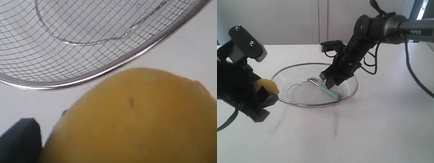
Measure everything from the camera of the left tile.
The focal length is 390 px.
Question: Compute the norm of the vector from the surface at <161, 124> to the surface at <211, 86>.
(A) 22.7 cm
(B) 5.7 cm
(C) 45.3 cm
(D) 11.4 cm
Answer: (A)

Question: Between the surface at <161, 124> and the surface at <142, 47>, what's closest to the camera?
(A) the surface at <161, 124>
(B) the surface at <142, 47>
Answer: (A)

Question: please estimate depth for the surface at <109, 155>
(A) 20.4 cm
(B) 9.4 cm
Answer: (B)

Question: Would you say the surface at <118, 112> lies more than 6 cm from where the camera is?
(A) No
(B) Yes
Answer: (B)

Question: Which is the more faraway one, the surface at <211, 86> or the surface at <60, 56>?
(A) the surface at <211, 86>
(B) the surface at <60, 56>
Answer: (B)

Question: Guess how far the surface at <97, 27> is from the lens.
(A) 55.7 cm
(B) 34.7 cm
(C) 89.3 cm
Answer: (B)

